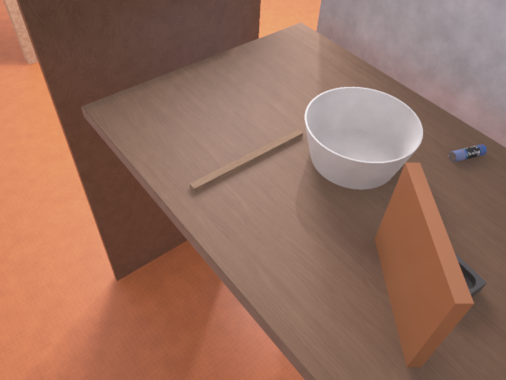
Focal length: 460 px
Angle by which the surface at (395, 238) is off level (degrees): 90
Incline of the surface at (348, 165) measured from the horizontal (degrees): 77
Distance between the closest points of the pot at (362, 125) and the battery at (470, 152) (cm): 9.6
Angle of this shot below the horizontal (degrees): 48
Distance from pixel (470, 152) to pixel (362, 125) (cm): 20.7
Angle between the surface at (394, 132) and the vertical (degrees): 15
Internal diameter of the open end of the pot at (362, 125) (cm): 20.0
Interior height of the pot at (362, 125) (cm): 8.3
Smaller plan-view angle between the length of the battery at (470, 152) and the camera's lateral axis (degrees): 19
